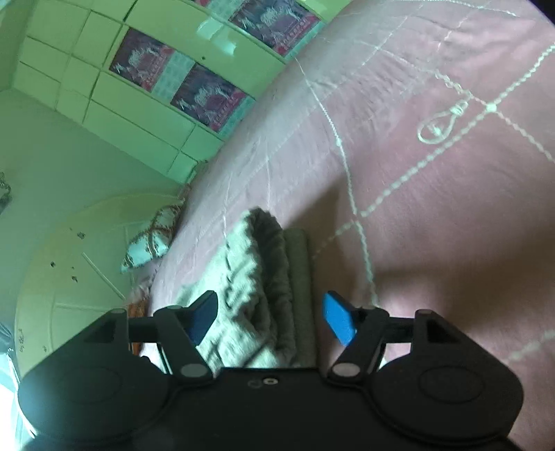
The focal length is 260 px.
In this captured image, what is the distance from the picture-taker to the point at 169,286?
29.45 inches

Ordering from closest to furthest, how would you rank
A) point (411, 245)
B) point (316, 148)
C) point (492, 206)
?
1. point (492, 206)
2. point (411, 245)
3. point (316, 148)

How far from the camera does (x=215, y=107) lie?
1.73 metres

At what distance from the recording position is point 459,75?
0.522 feet

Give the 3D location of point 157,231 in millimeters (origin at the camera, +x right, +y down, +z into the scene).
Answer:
(-548, -32, 1139)

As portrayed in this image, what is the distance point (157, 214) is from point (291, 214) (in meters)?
1.11

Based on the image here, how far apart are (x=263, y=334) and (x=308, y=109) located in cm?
42.0

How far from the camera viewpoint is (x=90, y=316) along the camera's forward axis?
1.09m

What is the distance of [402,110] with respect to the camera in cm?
21.8

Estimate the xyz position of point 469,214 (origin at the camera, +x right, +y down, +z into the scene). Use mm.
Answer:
(118, -14, 122)

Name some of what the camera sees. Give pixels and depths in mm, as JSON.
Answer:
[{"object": "patterned pillow", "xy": [152, 239], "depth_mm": 1118}]

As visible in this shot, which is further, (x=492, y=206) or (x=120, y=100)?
(x=120, y=100)

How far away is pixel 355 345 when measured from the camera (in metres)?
0.07

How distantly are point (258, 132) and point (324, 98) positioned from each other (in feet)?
0.96

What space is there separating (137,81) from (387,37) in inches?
76.49

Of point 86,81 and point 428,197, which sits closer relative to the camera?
point 428,197

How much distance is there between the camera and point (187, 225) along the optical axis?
93.3 cm

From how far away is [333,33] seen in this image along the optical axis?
0.64 metres
